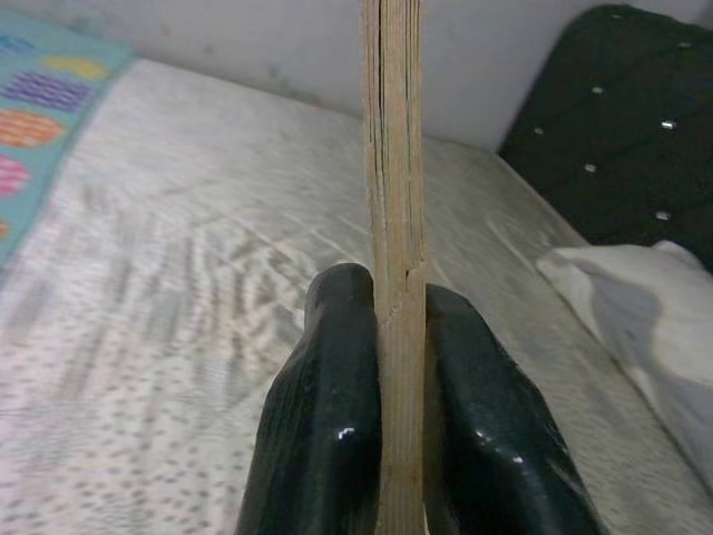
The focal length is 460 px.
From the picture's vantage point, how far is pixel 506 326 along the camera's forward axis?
80.4 cm

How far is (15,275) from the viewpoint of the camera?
20.93 inches

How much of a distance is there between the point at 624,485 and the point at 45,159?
3.210 ft

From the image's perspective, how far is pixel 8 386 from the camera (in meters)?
0.432

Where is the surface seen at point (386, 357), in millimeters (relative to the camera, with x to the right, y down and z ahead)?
(4, 14, 73)

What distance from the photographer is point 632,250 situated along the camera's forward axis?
3.106 feet

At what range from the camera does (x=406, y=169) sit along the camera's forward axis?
76mm

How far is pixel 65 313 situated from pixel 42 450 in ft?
0.555

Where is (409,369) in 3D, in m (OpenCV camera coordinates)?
(0.008, 0.016, 0.072)

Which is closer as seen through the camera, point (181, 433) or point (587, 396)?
point (181, 433)

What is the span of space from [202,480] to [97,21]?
1253 millimetres

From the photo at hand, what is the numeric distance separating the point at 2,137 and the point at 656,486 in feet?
3.651

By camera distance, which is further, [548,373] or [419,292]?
[548,373]

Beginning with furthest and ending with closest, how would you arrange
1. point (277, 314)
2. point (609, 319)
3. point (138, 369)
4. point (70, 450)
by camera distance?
point (609, 319) > point (277, 314) > point (138, 369) > point (70, 450)

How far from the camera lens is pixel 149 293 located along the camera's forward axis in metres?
0.580

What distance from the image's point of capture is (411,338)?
0.072 m

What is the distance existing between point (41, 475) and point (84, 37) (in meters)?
1.172

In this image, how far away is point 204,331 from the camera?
1.838 ft

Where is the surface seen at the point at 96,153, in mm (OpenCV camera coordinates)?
(-462, -198, 787)

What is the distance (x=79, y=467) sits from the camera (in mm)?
398

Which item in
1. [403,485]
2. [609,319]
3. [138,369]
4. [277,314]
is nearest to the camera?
[403,485]

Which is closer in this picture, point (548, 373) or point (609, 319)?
point (548, 373)

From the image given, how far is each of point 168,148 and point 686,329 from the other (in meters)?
0.984
